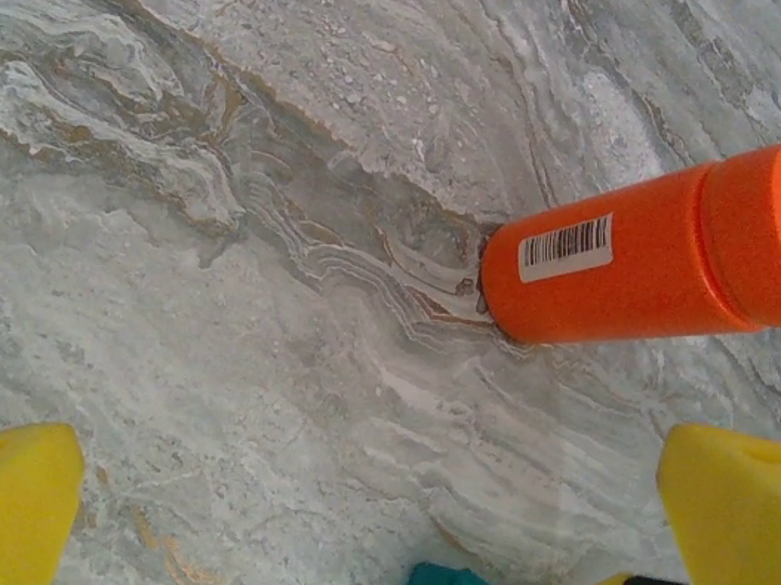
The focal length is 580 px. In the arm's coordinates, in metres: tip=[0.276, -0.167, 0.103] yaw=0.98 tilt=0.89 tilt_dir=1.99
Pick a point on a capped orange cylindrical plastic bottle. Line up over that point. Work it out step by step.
Capped orange cylindrical plastic bottle: at (651, 261)
Spot straight below the gripper: (197, 434)
Error right in the image ≈ 0.108 m
Error up in the image ≈ 0.049 m
Image right, in the arm's axes = (cos(yaw), sin(yaw)) = (cos(0.98), sin(0.98)) = (0.557, 0.830)
Image up, in the arm's axes = (-sin(yaw), cos(yaw)) = (-0.830, 0.557)
Move = error right × image right + error up × image up = 0.108 × (0.557, 0.830) + 0.049 × (-0.830, 0.557) = (0.019, 0.117) m
Goal = tip + move = (0.276, -0.167) + (0.019, 0.117) = (0.295, -0.050) m
Distance to move = √(0.019² + 0.117²) = 0.119 m
Already lined up (within 0.02 m)? 0.119 ≥ 0.02, so no
